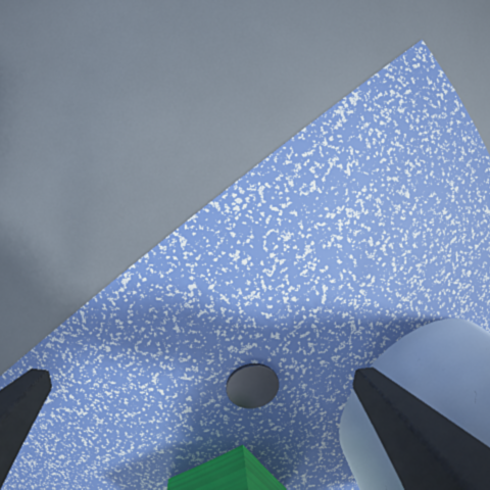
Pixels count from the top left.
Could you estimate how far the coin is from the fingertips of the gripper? 3.3 cm
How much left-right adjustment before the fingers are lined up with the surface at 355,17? 5.3 cm to the right
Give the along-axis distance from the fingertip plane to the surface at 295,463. 2.4 cm
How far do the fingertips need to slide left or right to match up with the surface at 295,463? 4.2 cm to the right
